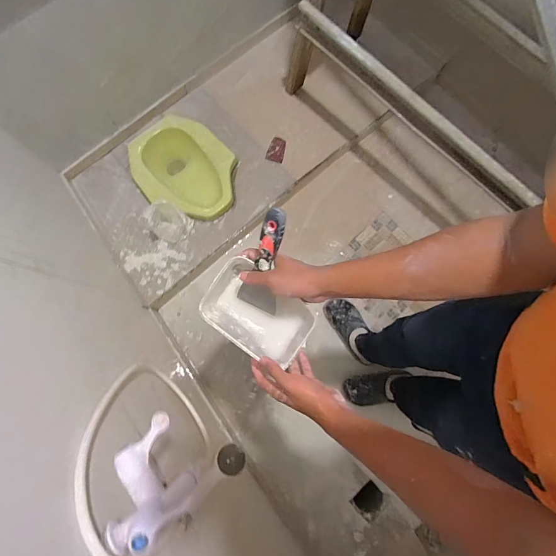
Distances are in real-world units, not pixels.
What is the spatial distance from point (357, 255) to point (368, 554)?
1034 millimetres

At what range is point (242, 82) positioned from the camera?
1.430 meters

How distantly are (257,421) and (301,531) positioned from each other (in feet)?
1.223

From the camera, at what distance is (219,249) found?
1323mm

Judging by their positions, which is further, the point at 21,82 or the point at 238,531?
the point at 21,82

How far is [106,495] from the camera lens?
0.620 metres

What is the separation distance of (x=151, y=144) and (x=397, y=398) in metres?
1.310

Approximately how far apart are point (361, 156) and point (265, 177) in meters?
0.415

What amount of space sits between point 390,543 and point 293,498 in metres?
0.355

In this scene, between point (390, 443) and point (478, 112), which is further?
point (478, 112)

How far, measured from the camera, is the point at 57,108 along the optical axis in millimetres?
1183

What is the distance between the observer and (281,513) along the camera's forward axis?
1217mm

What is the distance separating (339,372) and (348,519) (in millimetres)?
491

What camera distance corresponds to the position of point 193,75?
1.378 meters

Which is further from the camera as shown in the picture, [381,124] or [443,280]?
[381,124]

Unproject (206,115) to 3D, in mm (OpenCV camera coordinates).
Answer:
(-289, -655, 1388)

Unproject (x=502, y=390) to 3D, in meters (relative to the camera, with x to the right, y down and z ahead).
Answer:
(0.340, 0.170, 0.558)

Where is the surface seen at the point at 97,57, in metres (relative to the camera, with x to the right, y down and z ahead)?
(-0.628, -0.768, 1.176)

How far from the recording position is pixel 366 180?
1456mm

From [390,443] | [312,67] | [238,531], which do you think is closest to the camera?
[390,443]

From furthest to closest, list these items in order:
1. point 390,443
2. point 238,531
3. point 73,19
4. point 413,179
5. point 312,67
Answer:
point 413,179 > point 312,67 > point 73,19 > point 238,531 > point 390,443

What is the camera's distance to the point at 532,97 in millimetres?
1379

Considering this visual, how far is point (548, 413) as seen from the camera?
36.2 centimetres
